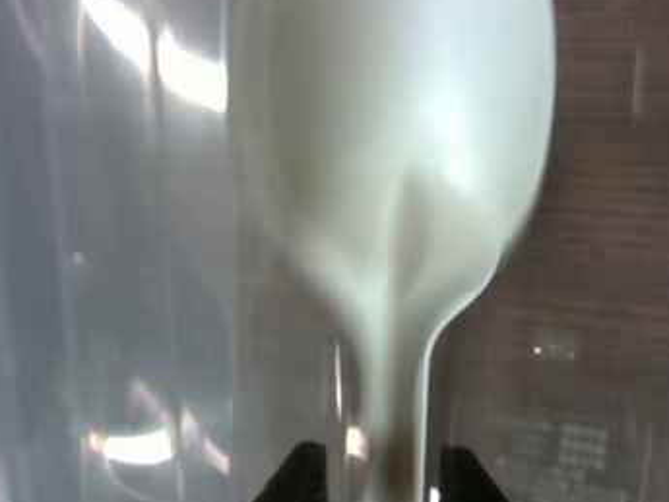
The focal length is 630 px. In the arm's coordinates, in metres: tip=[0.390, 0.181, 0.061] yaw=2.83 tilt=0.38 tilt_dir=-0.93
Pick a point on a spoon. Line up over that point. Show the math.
Spoon: pixel (394, 37)
Spot straight below the gripper: (468, 322)
Error right in the image: about -0.018 m
Error up in the image: about 0.070 m
Image right, in the arm's axes = (cos(yaw), sin(yaw)) = (cos(2.83), sin(2.83)) = (-0.952, 0.307)
Image up, in the arm's axes = (-sin(yaw), cos(yaw)) = (-0.307, -0.952)
Move = error right * image right + error up * image up = -0.018 * (-0.952, 0.307) + 0.070 * (-0.307, -0.952) = (-0.004, -0.072) m
Goal = tip + move = (0.390, 0.181) + (-0.004, -0.072) = (0.386, 0.109) m
Length of the move = sqrt((-0.004)^2 + (-0.072)^2) = 0.072 m
Lined up before the move (within 0.02 m)? 0.072 >= 0.02, so no
